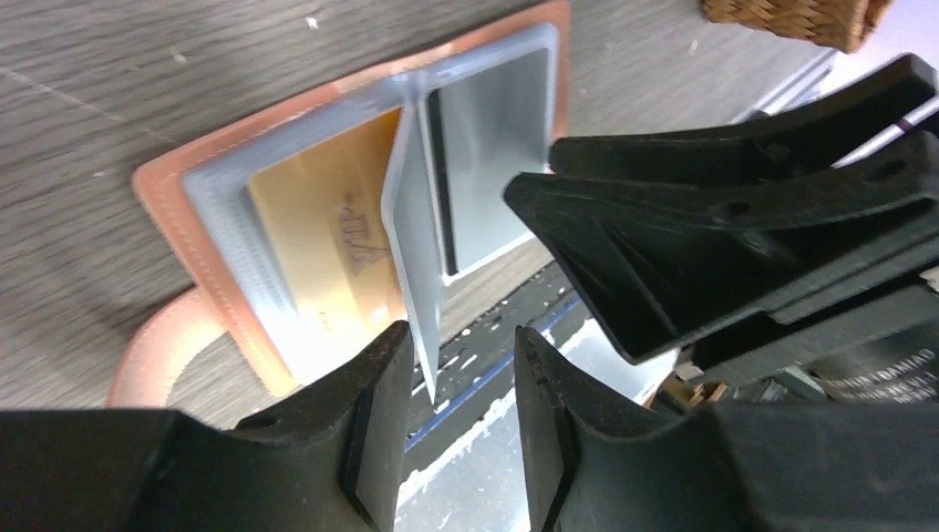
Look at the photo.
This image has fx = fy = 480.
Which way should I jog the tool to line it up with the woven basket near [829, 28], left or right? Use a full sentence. To line up with the woven basket near [829, 28], the gripper must shift right.
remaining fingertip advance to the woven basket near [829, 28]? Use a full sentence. Measured along the approach axis, the fingertips are short of the woven basket near [829, 28] by 151 mm.
